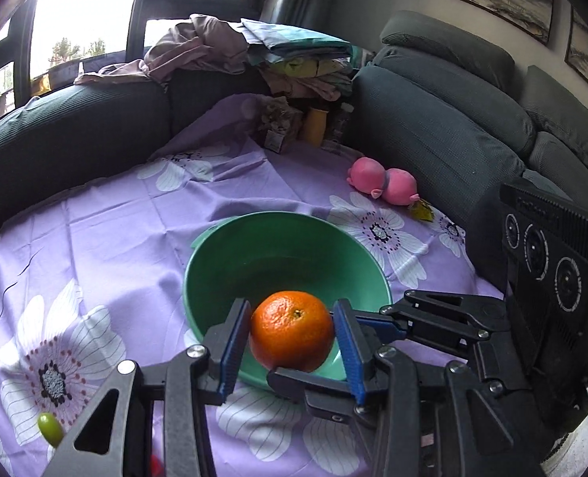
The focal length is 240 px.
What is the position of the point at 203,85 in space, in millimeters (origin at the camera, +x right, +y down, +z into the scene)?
(-221, -376, 479)

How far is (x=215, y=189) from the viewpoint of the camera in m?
0.41

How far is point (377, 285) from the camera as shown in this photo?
0.25 m

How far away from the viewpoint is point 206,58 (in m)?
0.44

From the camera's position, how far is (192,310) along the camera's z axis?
0.19 m

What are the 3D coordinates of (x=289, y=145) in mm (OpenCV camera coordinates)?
(-12, -242, 604)

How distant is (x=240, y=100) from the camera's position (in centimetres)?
51.5

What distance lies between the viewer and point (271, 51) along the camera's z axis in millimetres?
479

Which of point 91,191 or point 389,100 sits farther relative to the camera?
point 389,100

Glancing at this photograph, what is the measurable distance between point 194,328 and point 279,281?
0.15 m

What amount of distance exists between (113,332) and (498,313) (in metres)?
0.33

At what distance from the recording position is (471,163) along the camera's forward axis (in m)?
0.52

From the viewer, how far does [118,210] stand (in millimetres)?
332

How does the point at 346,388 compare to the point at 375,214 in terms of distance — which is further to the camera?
the point at 375,214

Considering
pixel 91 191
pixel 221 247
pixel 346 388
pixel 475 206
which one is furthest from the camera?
pixel 475 206

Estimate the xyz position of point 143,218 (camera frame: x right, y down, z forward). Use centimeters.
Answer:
(-23.8, -3.3, 33.3)

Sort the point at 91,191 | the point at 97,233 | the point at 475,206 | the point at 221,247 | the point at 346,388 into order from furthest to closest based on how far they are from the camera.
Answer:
the point at 475,206 > the point at 91,191 > the point at 97,233 > the point at 221,247 > the point at 346,388

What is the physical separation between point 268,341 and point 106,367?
208 mm

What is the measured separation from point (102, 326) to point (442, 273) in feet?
1.81

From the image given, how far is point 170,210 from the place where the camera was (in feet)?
1.17

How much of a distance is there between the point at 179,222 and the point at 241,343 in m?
0.30

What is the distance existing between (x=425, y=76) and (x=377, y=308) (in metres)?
0.85

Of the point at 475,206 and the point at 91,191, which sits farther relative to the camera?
the point at 475,206
